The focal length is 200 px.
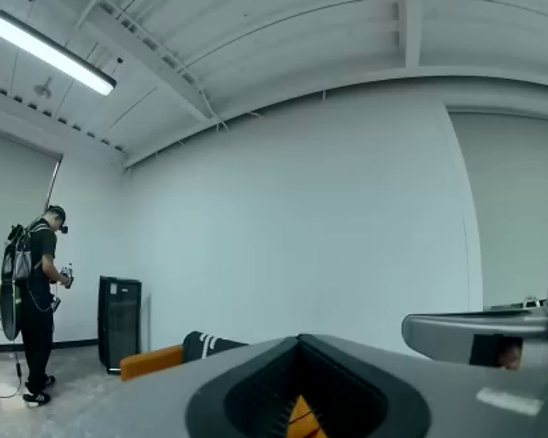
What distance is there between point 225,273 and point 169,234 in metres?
0.915

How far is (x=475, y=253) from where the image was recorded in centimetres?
84.9

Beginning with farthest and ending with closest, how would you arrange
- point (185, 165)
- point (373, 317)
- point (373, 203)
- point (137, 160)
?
point (137, 160) > point (185, 165) > point (373, 203) > point (373, 317)

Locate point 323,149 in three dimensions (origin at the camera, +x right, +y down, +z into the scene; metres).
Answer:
(0.375, -0.539, 1.495)

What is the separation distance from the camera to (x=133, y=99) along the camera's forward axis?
1.820m

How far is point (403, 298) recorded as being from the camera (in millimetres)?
988

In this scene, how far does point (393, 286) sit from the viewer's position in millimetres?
1035

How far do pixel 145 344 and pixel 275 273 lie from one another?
192.8 centimetres

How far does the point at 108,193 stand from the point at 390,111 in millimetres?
3619

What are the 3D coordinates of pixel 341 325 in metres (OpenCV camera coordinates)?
(0.417, 0.667, 1.109)

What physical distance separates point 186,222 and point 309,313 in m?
1.475

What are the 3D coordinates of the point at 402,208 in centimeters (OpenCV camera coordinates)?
(80.7, -8.3, 113.0)

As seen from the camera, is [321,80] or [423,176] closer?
[423,176]

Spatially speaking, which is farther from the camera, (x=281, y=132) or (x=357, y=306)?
(x=281, y=132)

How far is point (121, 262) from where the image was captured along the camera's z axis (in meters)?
2.517

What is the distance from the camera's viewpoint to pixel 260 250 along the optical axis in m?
1.517

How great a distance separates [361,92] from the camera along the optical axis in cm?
148.5

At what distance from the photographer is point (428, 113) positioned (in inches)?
46.67

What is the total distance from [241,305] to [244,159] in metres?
1.277

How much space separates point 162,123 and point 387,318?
296.7 cm

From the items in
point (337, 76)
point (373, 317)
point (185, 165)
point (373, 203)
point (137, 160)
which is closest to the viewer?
point (373, 317)

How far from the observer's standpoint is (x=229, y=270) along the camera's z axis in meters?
1.600
